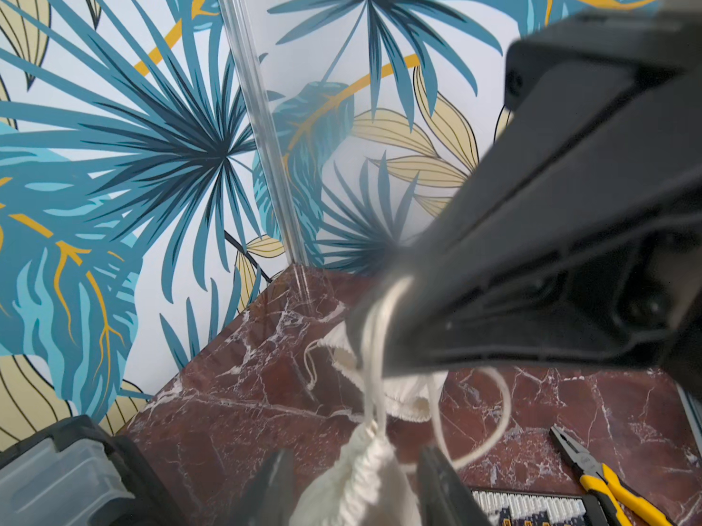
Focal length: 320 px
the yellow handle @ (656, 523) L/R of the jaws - Right
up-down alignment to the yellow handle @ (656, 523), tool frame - Down by 24.4 centimeters
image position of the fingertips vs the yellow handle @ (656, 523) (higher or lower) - Higher
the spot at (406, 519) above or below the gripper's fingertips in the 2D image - Below
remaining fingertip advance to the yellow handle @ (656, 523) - 11.1 centimeters
